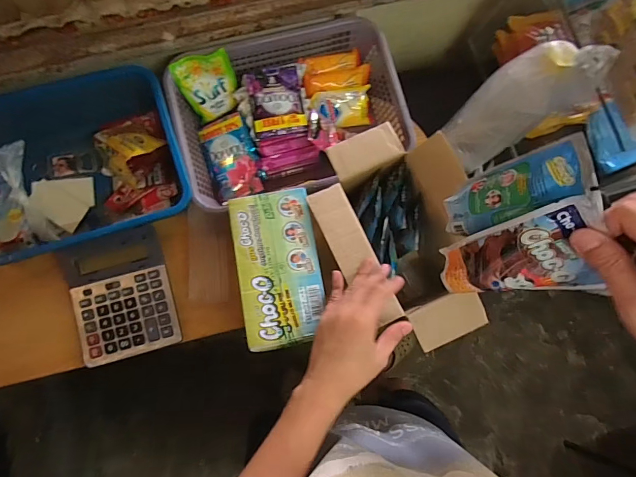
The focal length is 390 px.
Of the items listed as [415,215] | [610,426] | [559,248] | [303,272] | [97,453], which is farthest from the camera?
[610,426]

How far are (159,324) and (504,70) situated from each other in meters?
0.600

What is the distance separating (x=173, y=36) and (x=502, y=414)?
1.462 m

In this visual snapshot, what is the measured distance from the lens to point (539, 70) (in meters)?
0.482

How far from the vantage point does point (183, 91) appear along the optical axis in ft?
2.059

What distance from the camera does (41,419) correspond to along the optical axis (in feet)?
3.415

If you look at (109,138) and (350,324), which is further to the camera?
(109,138)

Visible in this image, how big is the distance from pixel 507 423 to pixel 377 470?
1228mm

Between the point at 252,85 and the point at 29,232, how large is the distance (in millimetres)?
419

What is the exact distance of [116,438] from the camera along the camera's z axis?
3.844 ft

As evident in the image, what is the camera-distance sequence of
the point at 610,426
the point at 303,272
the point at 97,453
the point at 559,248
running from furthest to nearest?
the point at 610,426, the point at 97,453, the point at 303,272, the point at 559,248

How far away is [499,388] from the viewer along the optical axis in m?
1.352

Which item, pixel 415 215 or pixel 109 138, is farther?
pixel 109 138

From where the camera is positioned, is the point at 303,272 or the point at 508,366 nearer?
the point at 303,272

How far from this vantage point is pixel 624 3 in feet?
1.613

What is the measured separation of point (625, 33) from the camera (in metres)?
0.501

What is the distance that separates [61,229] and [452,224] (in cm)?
59.9

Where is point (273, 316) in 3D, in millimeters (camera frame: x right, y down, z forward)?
(-55, 97, 475)

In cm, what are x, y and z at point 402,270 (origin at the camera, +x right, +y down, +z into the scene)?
(13.8, 5.4, 63.3)

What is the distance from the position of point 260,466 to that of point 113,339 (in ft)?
1.098

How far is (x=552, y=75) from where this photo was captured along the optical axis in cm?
47.7

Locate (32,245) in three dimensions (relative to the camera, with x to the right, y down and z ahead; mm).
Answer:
(-446, 12, 602)

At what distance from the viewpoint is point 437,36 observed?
85.1cm
